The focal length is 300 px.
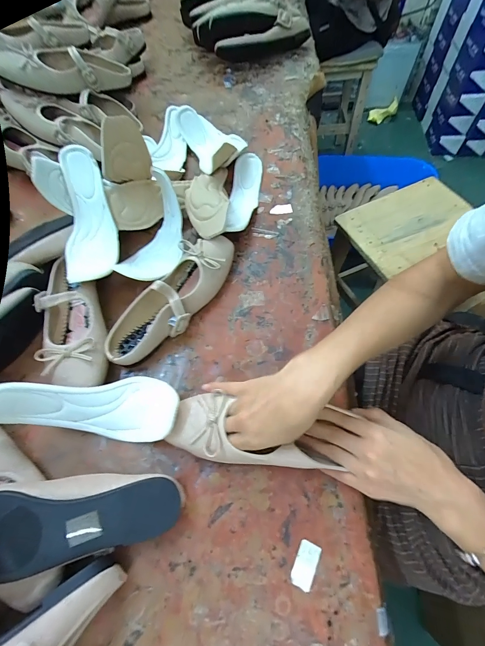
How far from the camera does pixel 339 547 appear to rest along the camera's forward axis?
31.7 centimetres

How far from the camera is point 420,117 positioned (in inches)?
66.55

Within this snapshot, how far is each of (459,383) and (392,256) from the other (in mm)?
452

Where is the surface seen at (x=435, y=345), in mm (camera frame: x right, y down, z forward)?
(282, 33, 431)

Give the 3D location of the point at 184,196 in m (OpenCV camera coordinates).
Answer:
(-0.104, -0.226, 0.525)

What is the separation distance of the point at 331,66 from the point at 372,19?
0.558 ft

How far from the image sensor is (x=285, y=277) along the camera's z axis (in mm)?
476

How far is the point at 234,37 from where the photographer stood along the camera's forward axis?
712 mm

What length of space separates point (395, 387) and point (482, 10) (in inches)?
65.24

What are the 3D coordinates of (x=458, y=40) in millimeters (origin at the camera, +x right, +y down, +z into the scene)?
(941, -1233, 1286)

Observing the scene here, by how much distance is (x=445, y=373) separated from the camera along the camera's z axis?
0.376m

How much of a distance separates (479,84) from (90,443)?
1.889 metres

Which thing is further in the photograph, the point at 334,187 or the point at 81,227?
the point at 334,187

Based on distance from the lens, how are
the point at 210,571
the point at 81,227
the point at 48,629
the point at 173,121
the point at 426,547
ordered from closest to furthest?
the point at 48,629 < the point at 210,571 < the point at 426,547 < the point at 81,227 < the point at 173,121

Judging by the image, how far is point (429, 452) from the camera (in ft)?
0.967

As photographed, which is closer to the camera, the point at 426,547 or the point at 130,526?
the point at 130,526

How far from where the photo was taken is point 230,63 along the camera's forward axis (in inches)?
29.53

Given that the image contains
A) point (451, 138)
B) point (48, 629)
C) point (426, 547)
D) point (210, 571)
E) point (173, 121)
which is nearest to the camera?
point (48, 629)

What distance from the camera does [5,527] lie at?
28.1 centimetres

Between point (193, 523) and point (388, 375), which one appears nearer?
point (193, 523)

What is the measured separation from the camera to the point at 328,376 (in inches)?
11.03

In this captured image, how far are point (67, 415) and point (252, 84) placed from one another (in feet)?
2.674

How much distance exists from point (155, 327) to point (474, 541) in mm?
406
